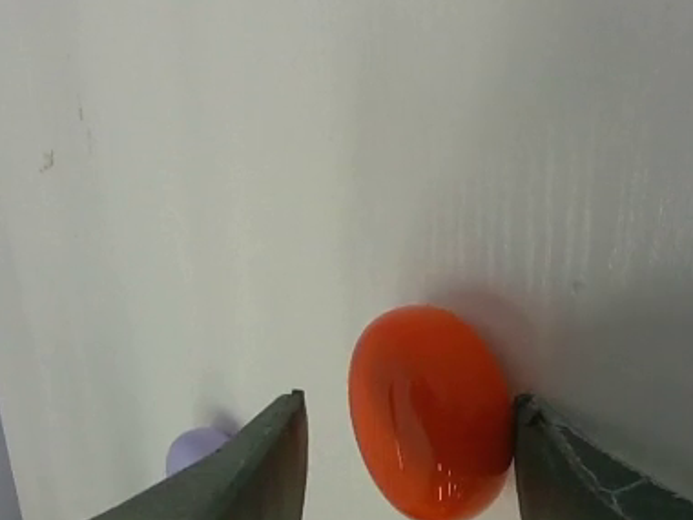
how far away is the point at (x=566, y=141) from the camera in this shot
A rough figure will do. 13 centimetres
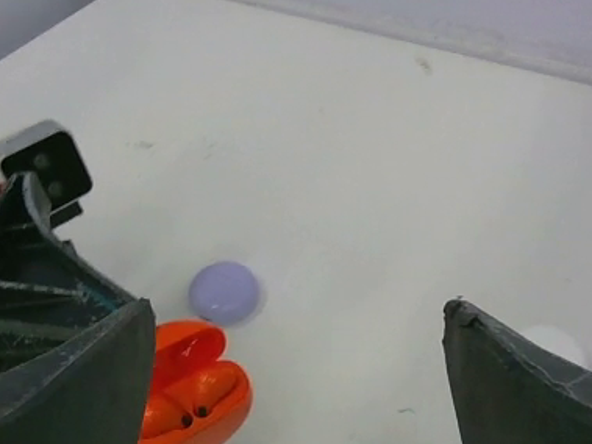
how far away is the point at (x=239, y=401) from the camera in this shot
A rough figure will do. 22 centimetres
